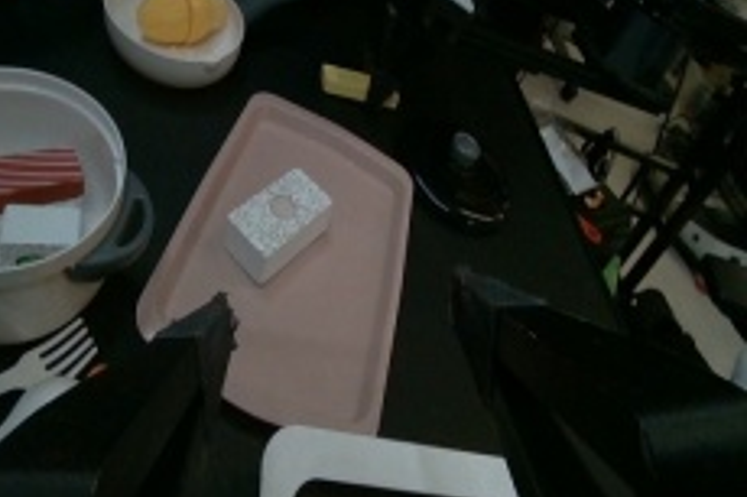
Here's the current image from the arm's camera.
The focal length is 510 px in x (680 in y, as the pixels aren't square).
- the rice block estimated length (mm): 71
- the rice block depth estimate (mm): 329
